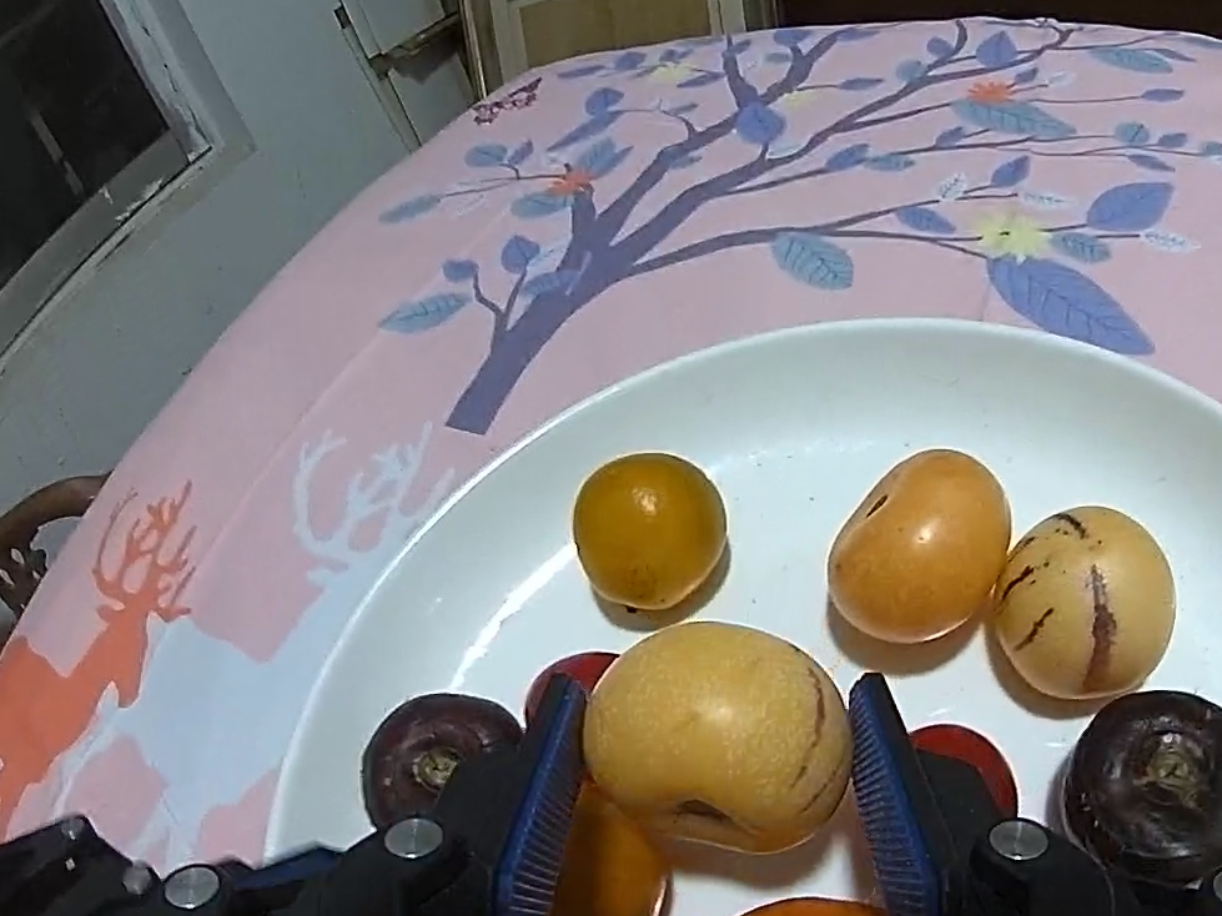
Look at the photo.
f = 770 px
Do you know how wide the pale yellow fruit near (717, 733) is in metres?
0.040
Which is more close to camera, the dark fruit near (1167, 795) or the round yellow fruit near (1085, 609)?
dark fruit
